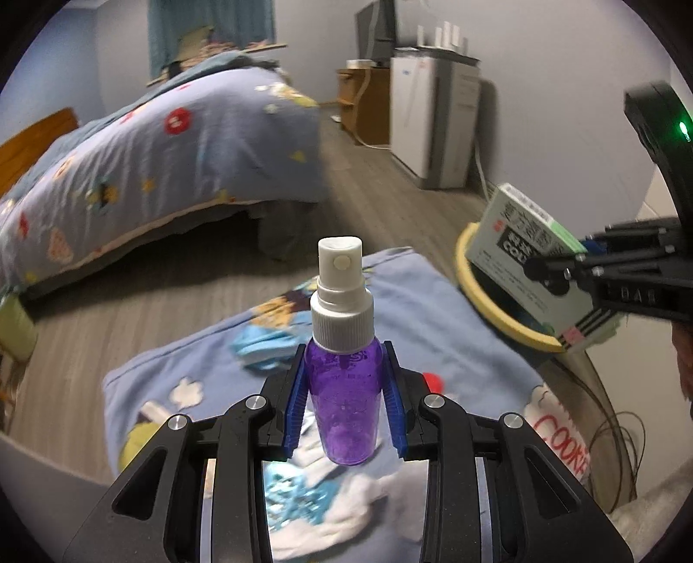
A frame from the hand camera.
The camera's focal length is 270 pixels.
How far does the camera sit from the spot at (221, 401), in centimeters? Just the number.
25
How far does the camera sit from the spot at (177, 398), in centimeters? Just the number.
25
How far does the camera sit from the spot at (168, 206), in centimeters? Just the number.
57
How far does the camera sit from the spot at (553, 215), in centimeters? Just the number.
67
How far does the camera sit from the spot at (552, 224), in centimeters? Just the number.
13
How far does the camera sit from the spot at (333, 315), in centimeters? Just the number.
9
